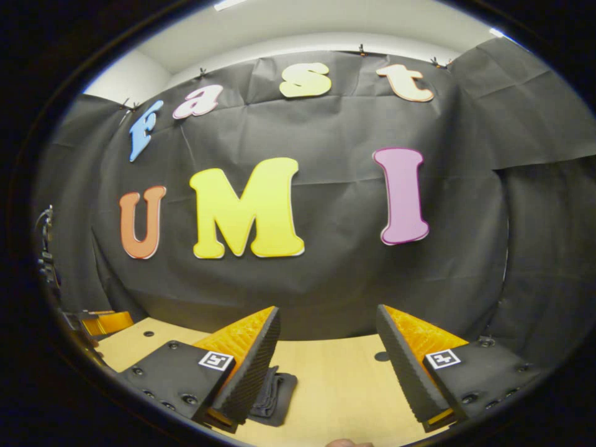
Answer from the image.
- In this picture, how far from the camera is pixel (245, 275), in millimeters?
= 569
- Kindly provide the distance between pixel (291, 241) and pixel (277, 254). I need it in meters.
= 0.058
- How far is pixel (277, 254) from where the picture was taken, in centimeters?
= 55.7
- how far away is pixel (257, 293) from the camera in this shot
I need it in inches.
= 22.5
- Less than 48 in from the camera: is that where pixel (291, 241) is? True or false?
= true
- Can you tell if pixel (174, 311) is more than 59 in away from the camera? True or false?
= false
